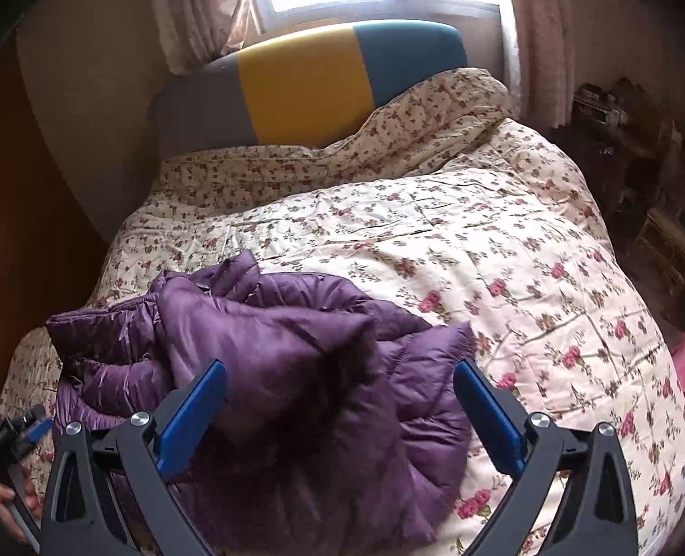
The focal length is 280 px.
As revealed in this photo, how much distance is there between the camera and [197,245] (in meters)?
0.542

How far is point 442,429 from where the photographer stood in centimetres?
16.7

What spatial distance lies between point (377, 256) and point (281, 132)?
0.626 metres

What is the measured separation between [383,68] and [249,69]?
0.410 m

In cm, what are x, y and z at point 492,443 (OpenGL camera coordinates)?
(5.1, -5.6, -7.1)

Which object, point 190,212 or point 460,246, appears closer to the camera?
point 460,246

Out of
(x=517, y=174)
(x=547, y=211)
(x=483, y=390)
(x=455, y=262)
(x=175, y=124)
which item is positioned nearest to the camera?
(x=483, y=390)

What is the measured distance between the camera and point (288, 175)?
2.552 ft

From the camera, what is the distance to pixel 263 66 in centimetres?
63.4

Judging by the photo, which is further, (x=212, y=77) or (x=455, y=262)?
(x=212, y=77)

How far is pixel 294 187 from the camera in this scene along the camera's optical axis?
800 millimetres

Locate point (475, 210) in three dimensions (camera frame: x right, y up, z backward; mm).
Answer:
(233, 119, -438)

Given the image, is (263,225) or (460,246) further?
(263,225)

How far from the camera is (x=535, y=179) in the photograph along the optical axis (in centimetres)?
54.2

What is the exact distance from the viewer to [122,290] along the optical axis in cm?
47.6

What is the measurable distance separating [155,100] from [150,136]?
14.18 inches

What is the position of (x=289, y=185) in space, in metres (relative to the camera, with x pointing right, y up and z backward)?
(-0.160, 0.281, -0.799)

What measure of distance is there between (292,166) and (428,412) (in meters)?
0.747

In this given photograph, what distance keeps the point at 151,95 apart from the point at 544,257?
4.706 feet

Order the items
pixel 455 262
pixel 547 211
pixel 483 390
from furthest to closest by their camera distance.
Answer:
pixel 547 211 > pixel 455 262 > pixel 483 390

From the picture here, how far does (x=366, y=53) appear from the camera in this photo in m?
0.639

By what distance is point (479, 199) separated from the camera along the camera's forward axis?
461 millimetres

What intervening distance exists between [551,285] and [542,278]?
15mm
